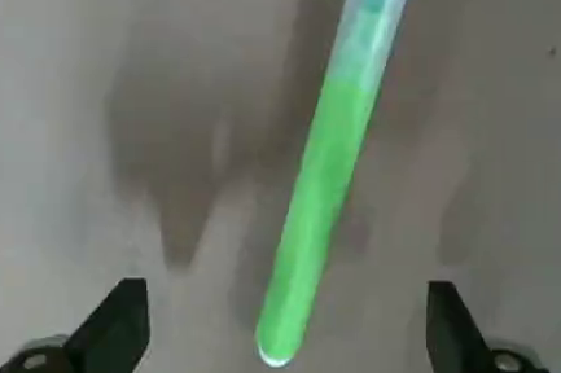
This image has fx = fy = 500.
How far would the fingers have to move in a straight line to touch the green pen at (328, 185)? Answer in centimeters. 3.9 centimeters.
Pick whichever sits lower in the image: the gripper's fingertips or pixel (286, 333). Pixel (286, 333).
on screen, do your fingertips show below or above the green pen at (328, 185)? Below.
